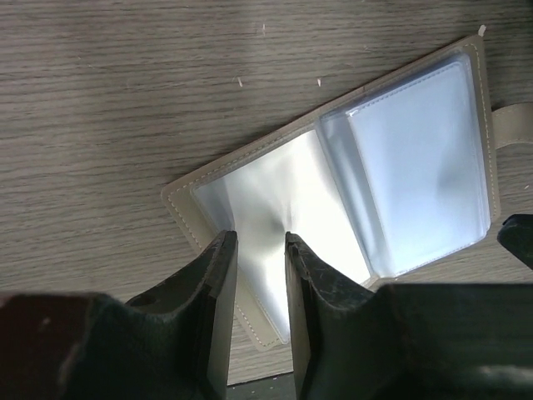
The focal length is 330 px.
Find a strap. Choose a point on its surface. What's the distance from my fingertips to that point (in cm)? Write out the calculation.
Where the fingertips would meet: at (259, 241), depth ≈ 14.9 cm
Strap: at (511, 120), depth ≈ 16.9 cm
Ahead = object depth - fingertip depth = 16.9 - 14.9 = 2.0 cm
Right of the fingertips ≈ 13.1 cm
Down from the fingertips ≈ -6.1 cm
Straight-line distance = √(ahead² + right² + down²) = √(2.0² + 13.1² + (-6.1)²) = 14.6 cm
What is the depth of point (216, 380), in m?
0.087
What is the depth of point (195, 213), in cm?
15.3
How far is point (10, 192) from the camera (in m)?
0.133
